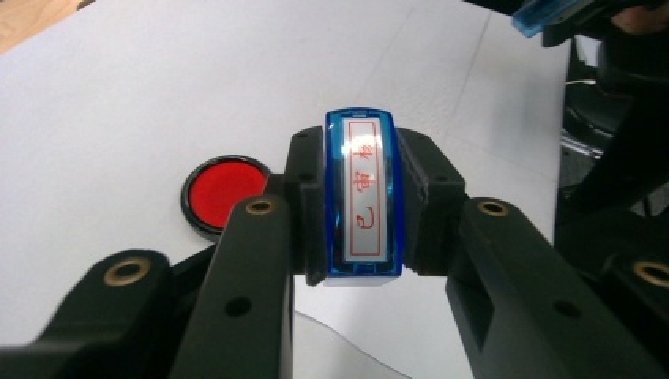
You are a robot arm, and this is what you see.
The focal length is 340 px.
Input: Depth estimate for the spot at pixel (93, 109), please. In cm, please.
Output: 28.5
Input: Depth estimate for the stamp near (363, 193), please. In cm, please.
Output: 8.5
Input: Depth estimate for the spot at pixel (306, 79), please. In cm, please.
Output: 33.6
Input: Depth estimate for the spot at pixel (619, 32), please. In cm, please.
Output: 31.7
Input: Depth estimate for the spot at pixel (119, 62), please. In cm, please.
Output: 31.7
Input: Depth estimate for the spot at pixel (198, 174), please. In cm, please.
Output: 25.0
